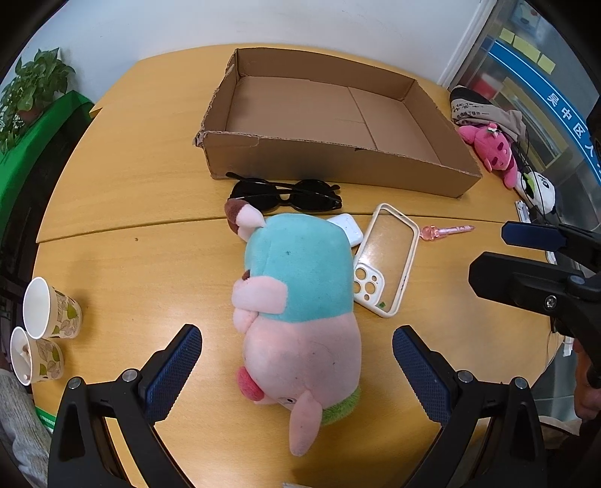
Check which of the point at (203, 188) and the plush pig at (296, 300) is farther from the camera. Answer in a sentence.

Measured from the camera, the farther of the point at (203, 188) and the plush pig at (296, 300) is the point at (203, 188).

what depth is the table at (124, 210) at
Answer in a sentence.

In camera coordinates, the table at (124, 210) has a depth of 20.2 cm.

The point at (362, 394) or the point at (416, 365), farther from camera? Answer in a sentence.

Seen from the camera, of the point at (362, 394) and the point at (416, 365) the further one is the point at (362, 394).

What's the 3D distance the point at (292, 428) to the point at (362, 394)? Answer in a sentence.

In the real scene, the point at (292, 428) and the point at (362, 394) are separated by 9.1 cm, point to point.

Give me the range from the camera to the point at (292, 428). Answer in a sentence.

From the lens, the point at (292, 428) is about 11.2 cm away.

